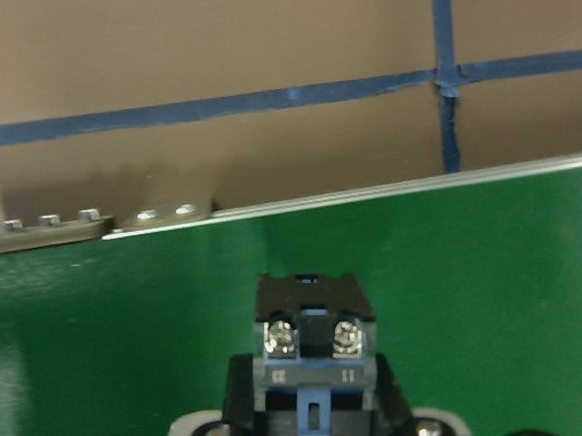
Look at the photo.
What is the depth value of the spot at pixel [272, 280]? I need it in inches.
5.8
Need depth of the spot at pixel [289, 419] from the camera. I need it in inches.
4.7
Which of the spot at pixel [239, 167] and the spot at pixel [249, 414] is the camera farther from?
spot at pixel [239, 167]
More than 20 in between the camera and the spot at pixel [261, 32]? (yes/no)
No
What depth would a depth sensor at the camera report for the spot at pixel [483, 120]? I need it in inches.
10.9
